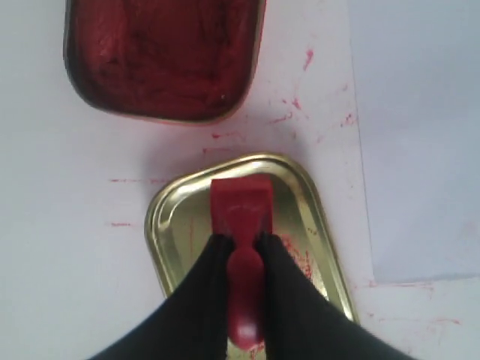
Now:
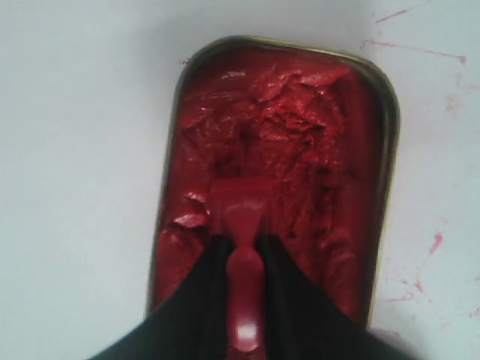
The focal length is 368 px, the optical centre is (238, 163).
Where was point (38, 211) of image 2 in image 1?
out of view
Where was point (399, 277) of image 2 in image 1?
[279, 99]
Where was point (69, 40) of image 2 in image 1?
out of view
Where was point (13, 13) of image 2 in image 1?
out of view
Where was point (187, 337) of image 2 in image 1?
on the gripper
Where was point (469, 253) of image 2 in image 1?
[335, 67]
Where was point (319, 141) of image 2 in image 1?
out of view
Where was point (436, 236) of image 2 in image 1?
[307, 55]
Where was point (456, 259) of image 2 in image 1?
[325, 75]
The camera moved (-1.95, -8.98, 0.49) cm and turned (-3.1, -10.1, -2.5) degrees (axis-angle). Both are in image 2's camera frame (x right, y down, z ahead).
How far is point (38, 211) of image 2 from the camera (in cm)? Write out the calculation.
Match in image 1: out of view, so can't triangulate
Estimated depth ≈ 20.3 cm
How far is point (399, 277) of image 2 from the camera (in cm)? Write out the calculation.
Match in image 1: (279, 99)
Lens distortion: small
With the camera's turn undone = (279, 99) rotated by (3.1, 10.1, 2.5) degrees = (351, 79)
Disparity in y = 79 - 277 = -198 px
Pixels from centre = 79 - 163 = -84 px
Depth = (focal length · move down - pixels from centre · move ahead) / disparity = (368 · (-8.98) - (-84) · 0.49) / (-198) = (-3304.64 - (-41.16)) / (-198) = -3263.48 / (-198) = 16.5 cm
